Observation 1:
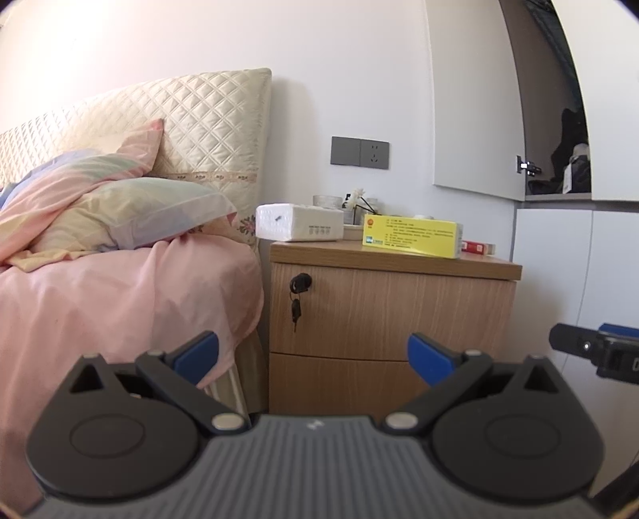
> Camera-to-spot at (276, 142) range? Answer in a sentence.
The spot at (276, 142) appears at a camera distance of 81.2 cm.
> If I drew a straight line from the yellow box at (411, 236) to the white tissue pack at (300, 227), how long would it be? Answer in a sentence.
The Euclidean distance from the yellow box at (411, 236) to the white tissue pack at (300, 227) measures 17.1 cm.
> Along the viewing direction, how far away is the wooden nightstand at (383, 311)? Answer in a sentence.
In camera coordinates, the wooden nightstand at (383, 311) has a depth of 42.3 cm.
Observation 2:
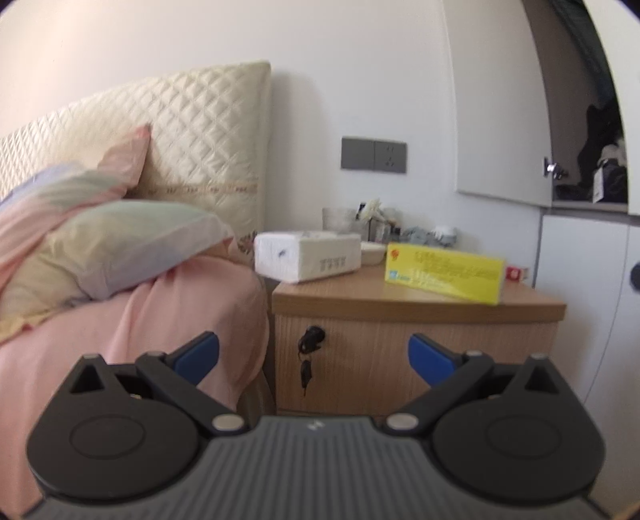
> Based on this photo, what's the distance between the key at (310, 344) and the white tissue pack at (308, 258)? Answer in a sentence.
The key at (310, 344) and the white tissue pack at (308, 258) are 10.5 cm apart.
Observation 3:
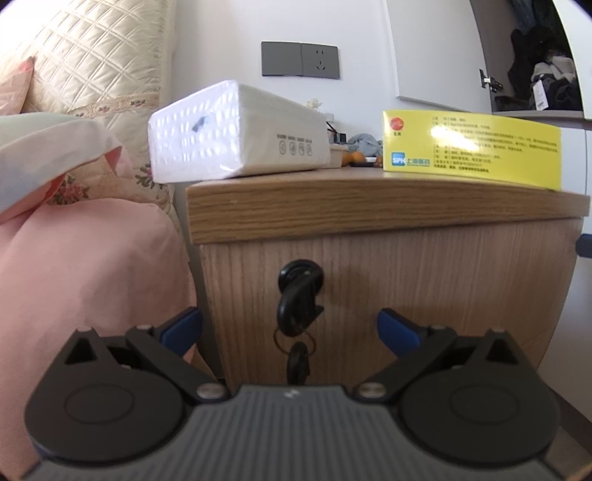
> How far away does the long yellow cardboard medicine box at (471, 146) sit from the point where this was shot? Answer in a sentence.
From where the picture was taken, the long yellow cardboard medicine box at (471, 146) is about 16.9 cm away.
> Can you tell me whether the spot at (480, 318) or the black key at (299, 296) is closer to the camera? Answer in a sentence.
In the depth comparison of the spot at (480, 318) and the black key at (299, 296), the closer one is the black key at (299, 296).
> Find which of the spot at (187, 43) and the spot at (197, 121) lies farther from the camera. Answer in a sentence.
Comparing the spot at (197, 121) and the spot at (187, 43), the more distant object is the spot at (187, 43).
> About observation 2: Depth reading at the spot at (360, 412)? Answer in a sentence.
The spot at (360, 412) is at a depth of 35.3 cm.
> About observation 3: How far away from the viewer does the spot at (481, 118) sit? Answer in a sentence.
The distance between the lens and the spot at (481, 118) is 15.7 cm.
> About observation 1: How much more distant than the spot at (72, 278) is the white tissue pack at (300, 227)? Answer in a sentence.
How much farther the white tissue pack at (300, 227) is than the spot at (72, 278) from the camera: 25.7 cm.
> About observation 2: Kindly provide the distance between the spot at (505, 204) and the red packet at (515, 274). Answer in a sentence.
distance from the spot at (505, 204) to the red packet at (515, 274) is roughly 39.9 cm
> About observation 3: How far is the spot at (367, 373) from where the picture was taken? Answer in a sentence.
The distance between the camera and the spot at (367, 373) comes out to 16.3 cm.
